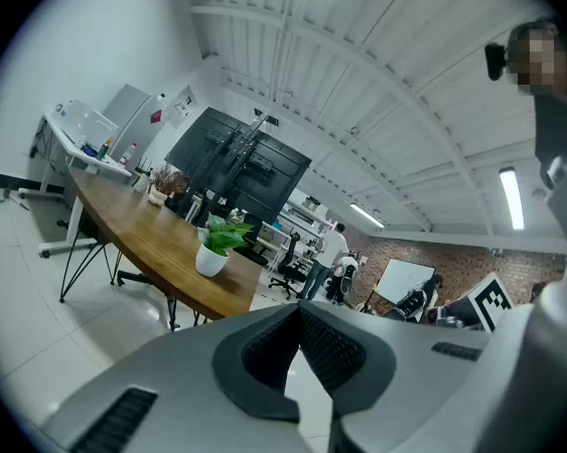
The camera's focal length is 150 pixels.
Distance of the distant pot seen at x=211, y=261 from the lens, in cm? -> about 42.8 centimetres
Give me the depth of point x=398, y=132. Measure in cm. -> about 157.7 centimetres
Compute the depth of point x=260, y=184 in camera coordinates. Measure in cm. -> about 121.2 centimetres
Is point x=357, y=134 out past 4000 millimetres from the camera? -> no
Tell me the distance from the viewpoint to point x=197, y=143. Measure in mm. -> about 1185 millimetres
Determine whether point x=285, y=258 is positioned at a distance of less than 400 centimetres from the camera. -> yes
